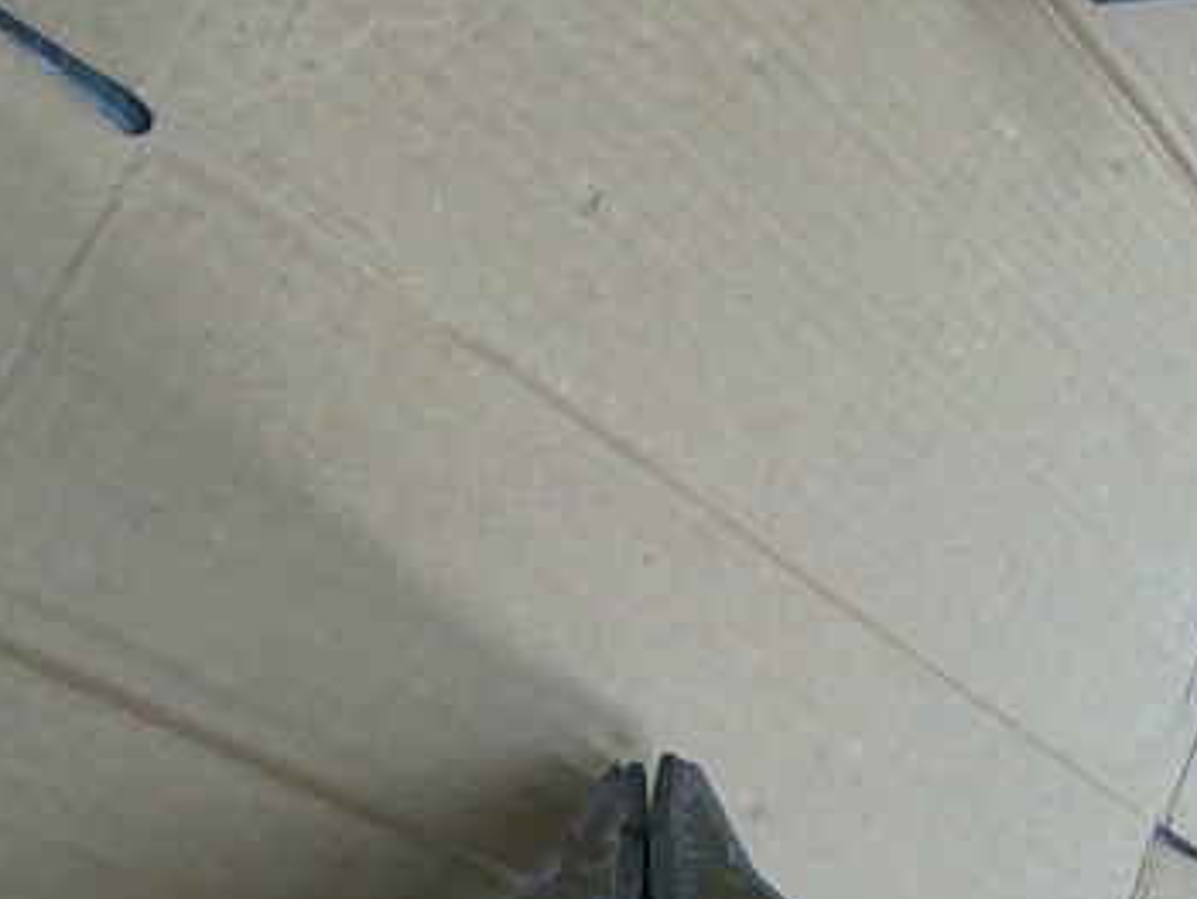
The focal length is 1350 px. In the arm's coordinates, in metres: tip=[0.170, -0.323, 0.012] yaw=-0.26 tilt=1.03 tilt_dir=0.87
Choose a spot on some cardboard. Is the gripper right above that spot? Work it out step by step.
Cardboard: at (654, 299)
Going straight down, the gripper lands at: (617, 796)
Gap right in the picture ≈ 0.003 m
Gap up in the picture ≈ 0.058 m
Picture right, in the arm's axes = (cos(yaw), sin(yaw)) = (cos(-0.26), sin(-0.26)) = (0.966, -0.257)
Picture up, in the arm's axes = (-sin(yaw), cos(yaw)) = (0.257, 0.966)
Move = gap right · picture right + gap up · picture up = 0.003 · (0.966, -0.257) + 0.058 · (0.257, 0.966) = (0.018, 0.055) m
New position = tip + move = (0.170, -0.323) + (0.018, 0.055) = (0.188, -0.268) m
Distance to move = √(0.018² + 0.055²) = 0.058 m
Lined up (within 0.02 m)? 0.058 ≥ 0.02, so no
